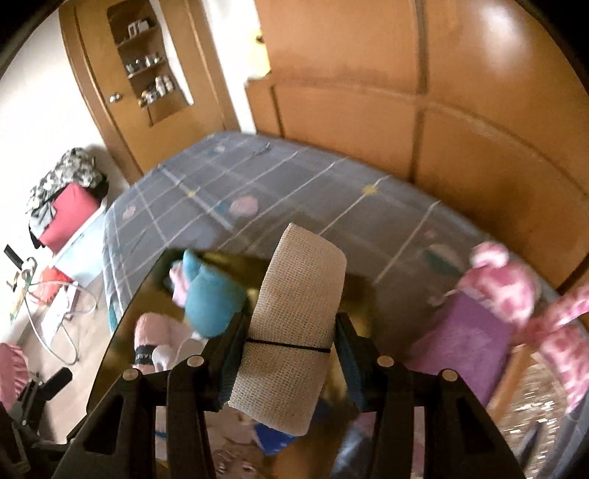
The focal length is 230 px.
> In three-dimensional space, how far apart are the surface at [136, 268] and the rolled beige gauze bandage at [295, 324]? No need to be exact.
38 centimetres
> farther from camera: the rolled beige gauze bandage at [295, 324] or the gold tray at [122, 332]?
the gold tray
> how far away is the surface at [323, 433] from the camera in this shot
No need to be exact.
15 centimetres
